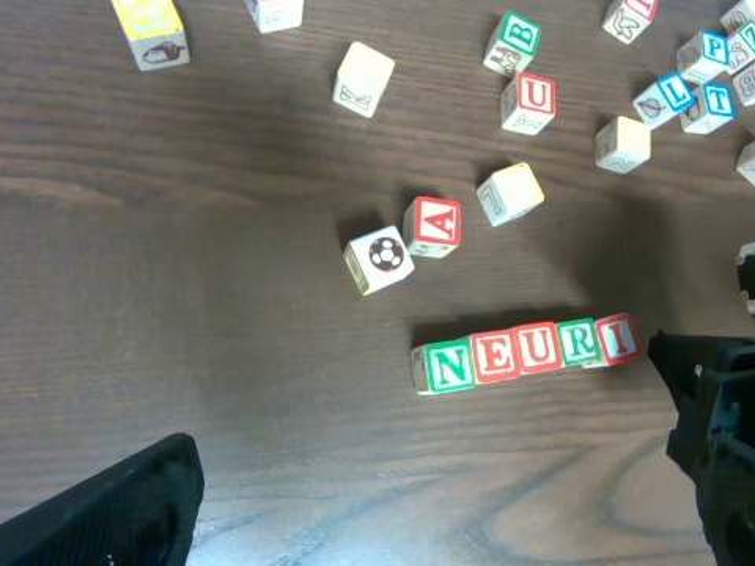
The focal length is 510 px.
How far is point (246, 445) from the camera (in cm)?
28.4
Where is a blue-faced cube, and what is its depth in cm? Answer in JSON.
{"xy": [711, 112], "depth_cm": 42.5}
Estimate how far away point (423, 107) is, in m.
0.369
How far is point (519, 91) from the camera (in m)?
0.363
